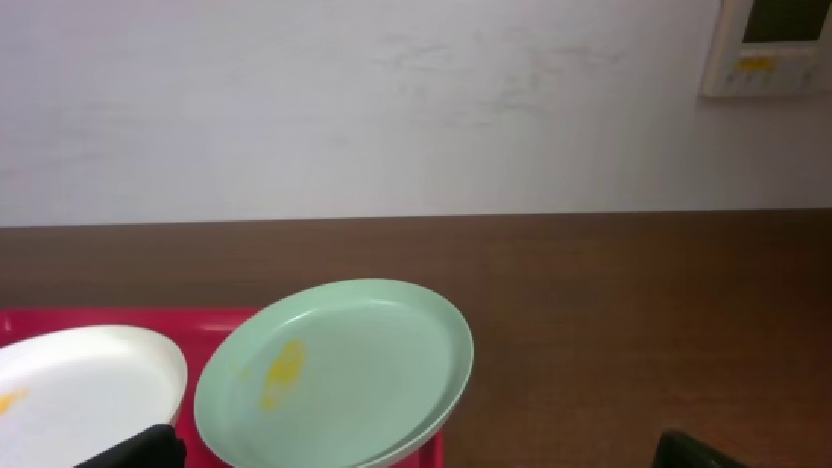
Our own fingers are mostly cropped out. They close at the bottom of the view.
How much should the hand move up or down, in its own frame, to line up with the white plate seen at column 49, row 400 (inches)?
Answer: 6.1 inches down.
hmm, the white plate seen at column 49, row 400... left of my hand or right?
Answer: Left.
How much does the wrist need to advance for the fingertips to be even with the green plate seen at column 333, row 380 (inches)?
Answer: 8.4 inches.
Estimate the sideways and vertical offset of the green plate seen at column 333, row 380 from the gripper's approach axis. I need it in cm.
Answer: 5.9 centimetres left, 14.3 centimetres down.
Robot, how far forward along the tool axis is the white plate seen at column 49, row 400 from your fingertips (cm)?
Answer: 20.3 centimetres.
